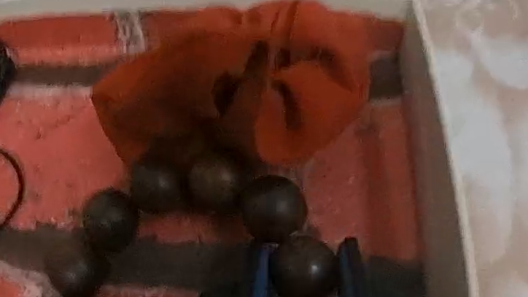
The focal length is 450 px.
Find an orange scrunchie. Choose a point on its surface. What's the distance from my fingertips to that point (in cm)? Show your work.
Where the fingertips would meet: pixel (305, 257), depth ≈ 12.9 cm
Orange scrunchie: pixel (269, 81), depth ≈ 12.1 cm
Ahead = object depth - fingertip depth = 12.1 - 12.9 = -0.8 cm
Right of the fingertips ≈ -1.0 cm
Down from the fingertips ≈ -5.1 cm
Straight-line distance = √(ahead² + right² + down²) = √((-0.8)² + (-1.0)² + (-5.1)²) = 5.3 cm
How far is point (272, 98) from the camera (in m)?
0.122
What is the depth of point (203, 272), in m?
0.134
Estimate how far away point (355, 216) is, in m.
0.147
